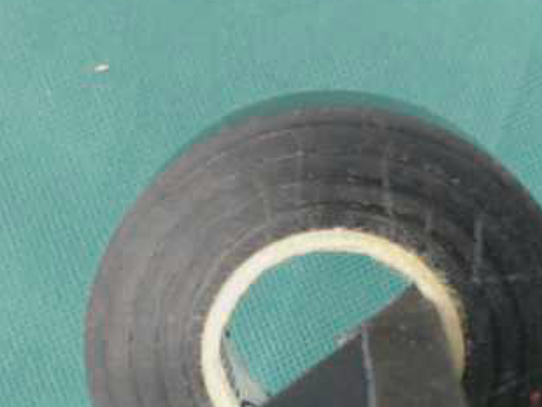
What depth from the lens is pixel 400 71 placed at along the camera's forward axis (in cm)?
24.6

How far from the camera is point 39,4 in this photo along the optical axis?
23.3 cm

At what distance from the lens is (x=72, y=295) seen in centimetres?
22.5

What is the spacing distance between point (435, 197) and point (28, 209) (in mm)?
103

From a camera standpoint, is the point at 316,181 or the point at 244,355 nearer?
the point at 316,181

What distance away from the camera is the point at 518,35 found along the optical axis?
25.3cm

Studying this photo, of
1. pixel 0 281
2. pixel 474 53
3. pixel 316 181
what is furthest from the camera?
pixel 474 53

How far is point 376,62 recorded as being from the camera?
0.245 m

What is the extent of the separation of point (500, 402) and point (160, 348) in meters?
0.047

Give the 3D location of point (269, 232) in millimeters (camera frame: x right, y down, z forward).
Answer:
(0, 4, 149)

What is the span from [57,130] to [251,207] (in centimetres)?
9.0

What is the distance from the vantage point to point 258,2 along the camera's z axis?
24.2 cm

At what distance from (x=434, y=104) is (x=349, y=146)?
101 mm

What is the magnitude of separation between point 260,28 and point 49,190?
0.182 ft

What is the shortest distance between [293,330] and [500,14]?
0.084 m

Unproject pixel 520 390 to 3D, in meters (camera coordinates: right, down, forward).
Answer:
(0.034, 0.025, 0.154)

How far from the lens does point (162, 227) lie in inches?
5.97

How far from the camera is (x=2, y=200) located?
0.738 ft

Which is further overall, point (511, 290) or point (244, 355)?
point (244, 355)

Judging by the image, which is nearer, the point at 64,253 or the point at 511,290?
the point at 511,290

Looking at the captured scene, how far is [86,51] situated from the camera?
0.233 meters

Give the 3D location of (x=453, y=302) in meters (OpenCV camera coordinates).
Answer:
(0.024, 0.013, 0.151)

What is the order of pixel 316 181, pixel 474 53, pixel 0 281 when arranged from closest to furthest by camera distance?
pixel 316 181 < pixel 0 281 < pixel 474 53
